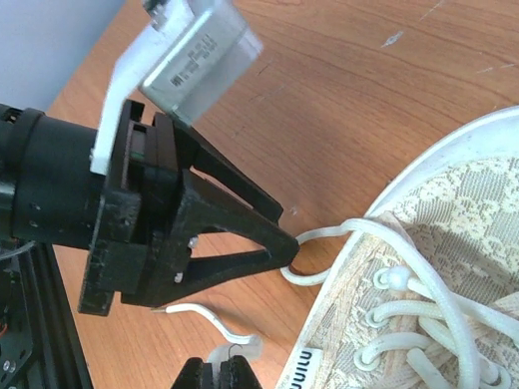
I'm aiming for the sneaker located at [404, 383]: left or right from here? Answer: right
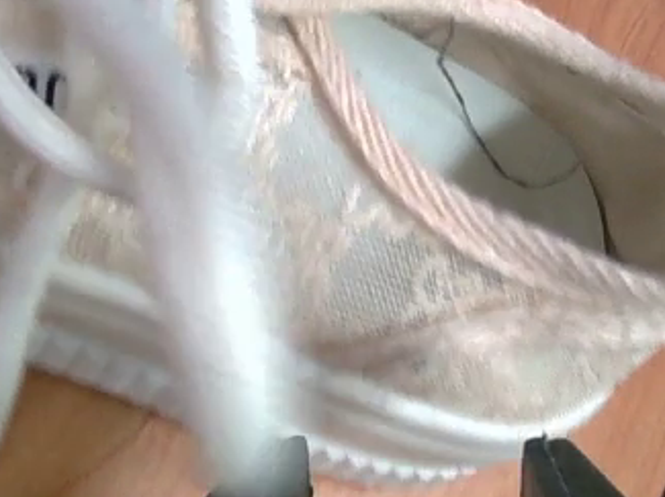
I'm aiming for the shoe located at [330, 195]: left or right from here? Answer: left
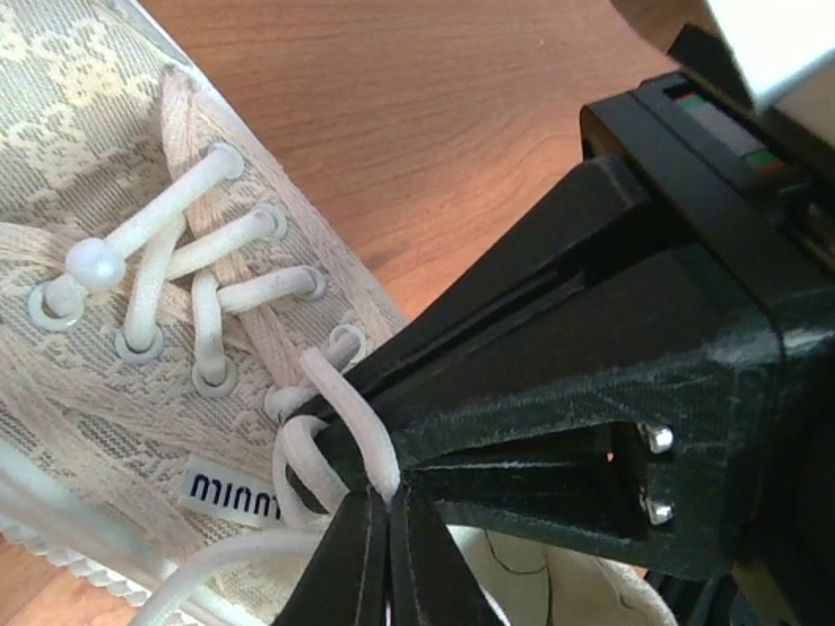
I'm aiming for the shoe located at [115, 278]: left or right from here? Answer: left
